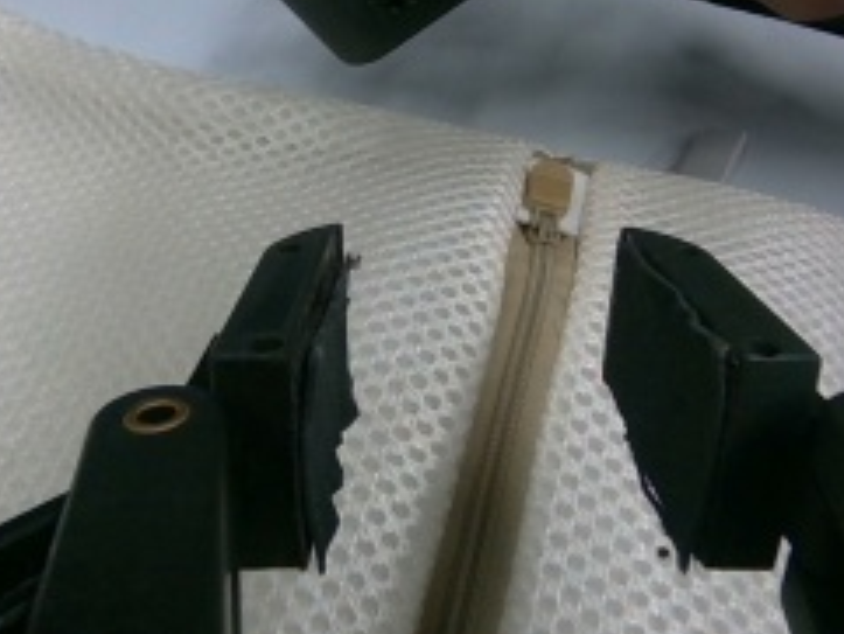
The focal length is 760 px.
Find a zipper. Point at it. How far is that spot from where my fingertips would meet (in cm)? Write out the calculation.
Where the fingertips would meet: pixel (478, 310), depth: about 11.2 cm
Zipper: pixel (457, 611), depth: about 13.0 cm
Ahead = object depth - fingertip depth = 13.0 - 11.2 = 1.8 cm
Right of the fingertips: about -0.2 cm
Down from the fingertips: about 5.3 cm
Distance = sqrt(ahead^2 + right^2 + down^2) = sqrt(1.8^2 + (-0.2)^2 + 5.3^2) = 5.6 cm
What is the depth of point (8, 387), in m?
0.147
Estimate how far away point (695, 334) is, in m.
0.081
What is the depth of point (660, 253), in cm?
9.7
